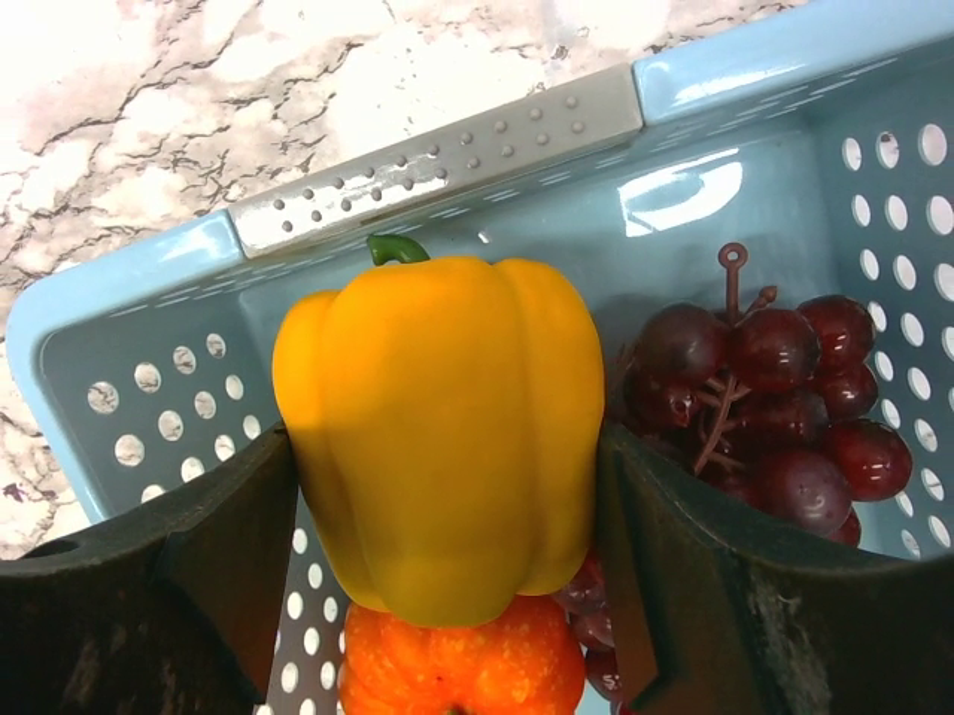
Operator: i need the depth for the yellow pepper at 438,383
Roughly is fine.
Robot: approximately 11 centimetres
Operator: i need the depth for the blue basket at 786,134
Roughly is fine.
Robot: approximately 17 centimetres
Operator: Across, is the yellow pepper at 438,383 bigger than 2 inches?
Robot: yep
